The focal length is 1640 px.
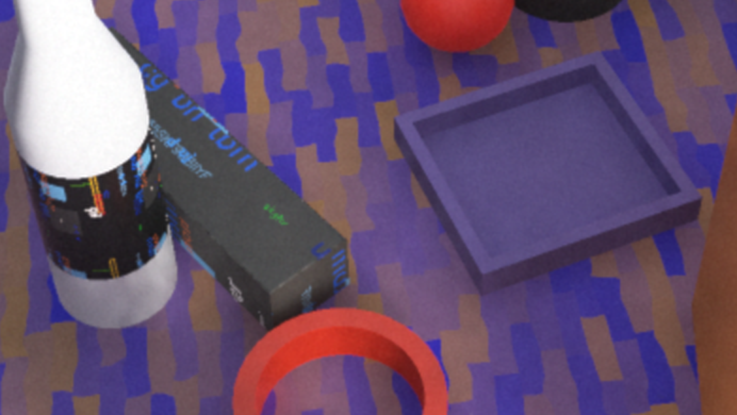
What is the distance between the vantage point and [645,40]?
90.0 cm

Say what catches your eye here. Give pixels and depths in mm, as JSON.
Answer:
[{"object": "box", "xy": [238, 210], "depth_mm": 786}]

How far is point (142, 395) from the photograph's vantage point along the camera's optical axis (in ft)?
2.516

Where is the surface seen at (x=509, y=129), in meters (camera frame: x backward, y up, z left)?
(-0.859, 0.041, -0.074)

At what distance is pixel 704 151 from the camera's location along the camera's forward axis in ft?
2.791

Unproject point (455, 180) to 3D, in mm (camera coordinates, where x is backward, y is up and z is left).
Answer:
(-839, 14, -44)

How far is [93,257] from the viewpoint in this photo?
74.5 centimetres

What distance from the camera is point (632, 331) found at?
78.4 cm

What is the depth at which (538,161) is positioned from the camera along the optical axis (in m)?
0.845

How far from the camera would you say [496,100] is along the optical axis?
33.78 inches

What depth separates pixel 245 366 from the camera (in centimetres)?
74.7
